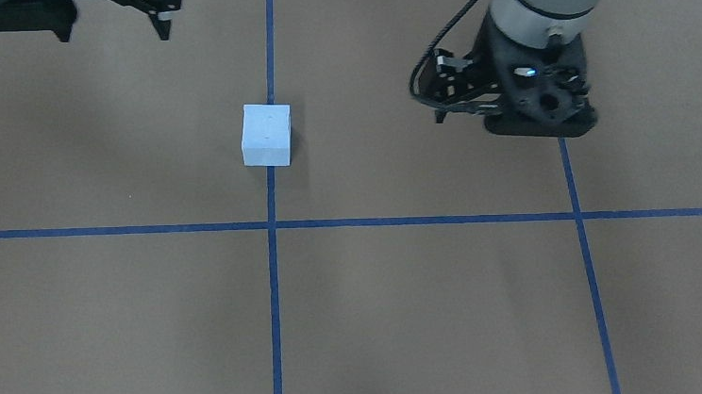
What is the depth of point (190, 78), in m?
0.92
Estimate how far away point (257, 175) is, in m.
0.86
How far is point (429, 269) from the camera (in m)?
0.82
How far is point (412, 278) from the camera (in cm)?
81.0
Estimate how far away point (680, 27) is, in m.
1.00
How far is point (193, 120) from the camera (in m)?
0.89
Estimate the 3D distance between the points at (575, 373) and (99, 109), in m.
0.69
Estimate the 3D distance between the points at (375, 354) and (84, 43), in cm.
58.4
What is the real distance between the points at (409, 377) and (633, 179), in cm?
41.2
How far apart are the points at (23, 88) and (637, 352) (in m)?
0.86
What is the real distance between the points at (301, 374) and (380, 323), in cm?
11.2
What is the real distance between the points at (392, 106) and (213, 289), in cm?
34.9
